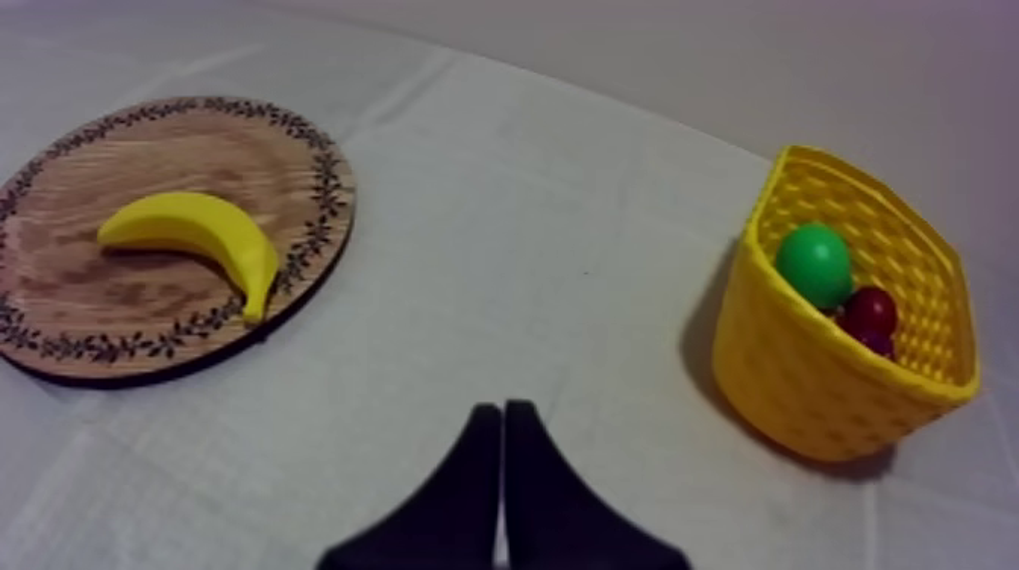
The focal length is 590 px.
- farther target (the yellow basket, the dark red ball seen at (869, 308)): the dark red ball
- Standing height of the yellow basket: 10.3 centimetres
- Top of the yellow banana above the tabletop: 3.5 centimetres
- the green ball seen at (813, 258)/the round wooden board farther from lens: the green ball
